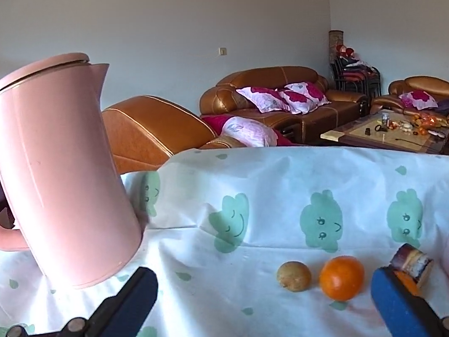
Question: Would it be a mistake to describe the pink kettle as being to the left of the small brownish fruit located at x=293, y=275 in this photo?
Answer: no

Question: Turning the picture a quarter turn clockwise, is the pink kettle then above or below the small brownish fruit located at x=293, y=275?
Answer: above

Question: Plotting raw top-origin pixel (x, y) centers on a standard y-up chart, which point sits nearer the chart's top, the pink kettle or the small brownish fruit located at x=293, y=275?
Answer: the small brownish fruit

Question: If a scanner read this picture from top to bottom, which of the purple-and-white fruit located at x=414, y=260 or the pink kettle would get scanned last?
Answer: the purple-and-white fruit

